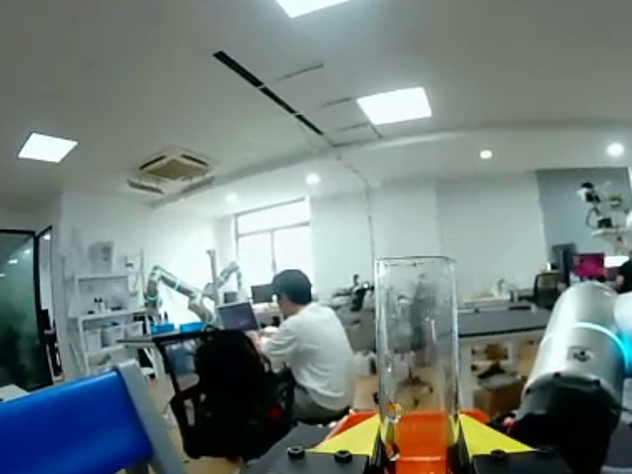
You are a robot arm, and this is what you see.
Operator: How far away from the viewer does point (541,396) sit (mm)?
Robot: About 168 mm.
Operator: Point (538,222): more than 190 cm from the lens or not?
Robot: Yes.
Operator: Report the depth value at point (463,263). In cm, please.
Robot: About 477.4 cm.
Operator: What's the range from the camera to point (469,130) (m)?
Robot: About 3.455 m.
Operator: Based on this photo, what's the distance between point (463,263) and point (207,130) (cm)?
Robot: About 382.8 cm.
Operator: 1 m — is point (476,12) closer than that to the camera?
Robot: No.
